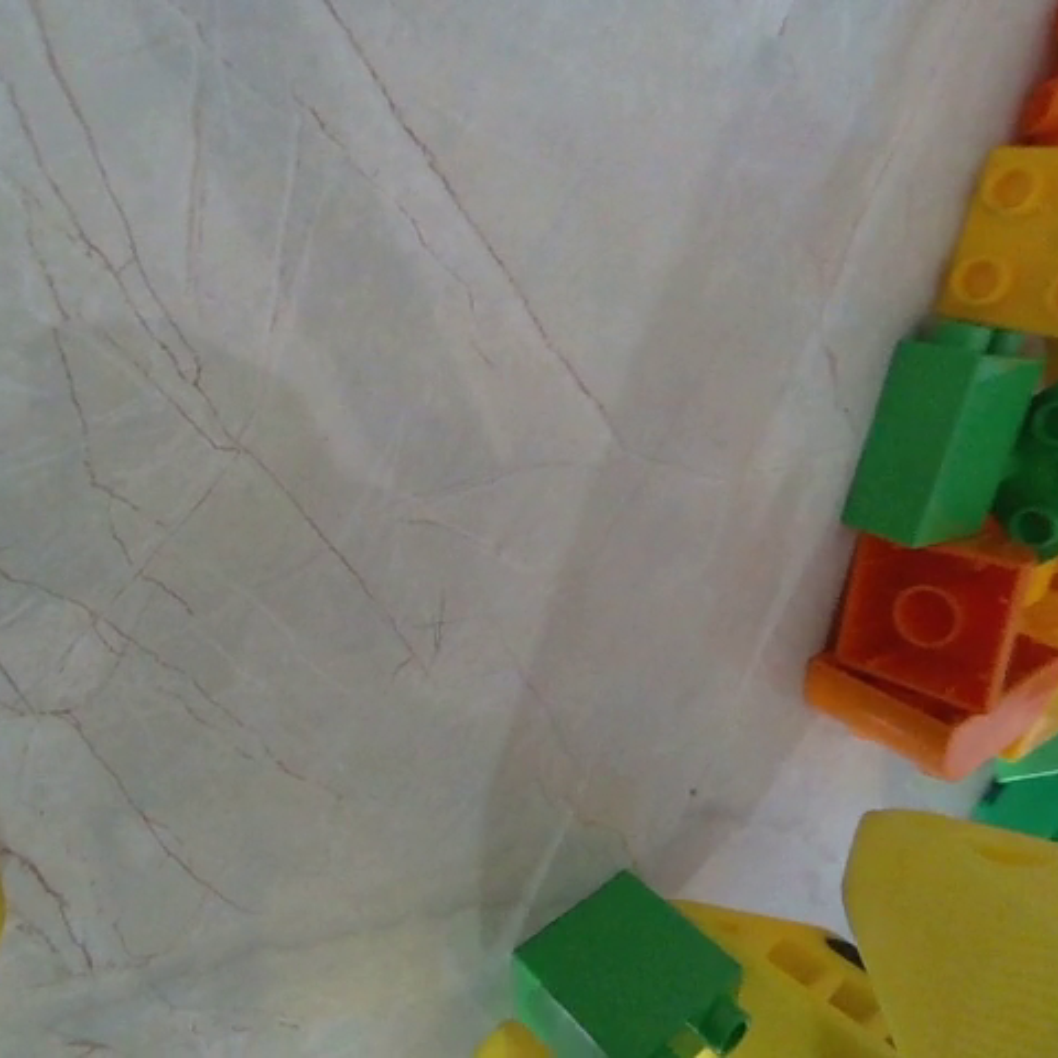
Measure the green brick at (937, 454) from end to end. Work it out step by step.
Actual size ≈ 4.3 cm
Edge pixels: (907, 545), (980, 328)
Size in pixels = √((980 − 907)² + (545 − 328)²) = 229 px
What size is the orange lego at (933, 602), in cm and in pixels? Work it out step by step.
Actual size ≈ 3.2 cm
Edge pixels: (909, 689), (950, 545)
Size in pixels = √((950 − 909)² + (689 − 545)²) = 150 px
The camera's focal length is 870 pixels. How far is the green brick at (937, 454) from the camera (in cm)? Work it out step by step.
Depth = focal length × actual size ÷ size in pixels = 870 × 4.3 ÷ 229 = 16.3 cm
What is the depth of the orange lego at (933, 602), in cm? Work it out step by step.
Depth = focal length × actual size ÷ size in pixels = 870 × 3.2 ÷ 150 = 18.6 cm
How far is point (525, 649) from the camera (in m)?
0.132
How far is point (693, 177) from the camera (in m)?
0.117
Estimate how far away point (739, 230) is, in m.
0.126
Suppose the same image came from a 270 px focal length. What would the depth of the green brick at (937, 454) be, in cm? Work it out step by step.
Depth = focal length × actual size ÷ size in pixels = 270 × 4.3 ÷ 229 = 5.1 cm
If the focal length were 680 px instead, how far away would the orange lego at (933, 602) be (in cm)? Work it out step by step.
Depth = focal length × actual size ÷ size in pixels = 680 × 3.2 ÷ 150 = 14.5 cm
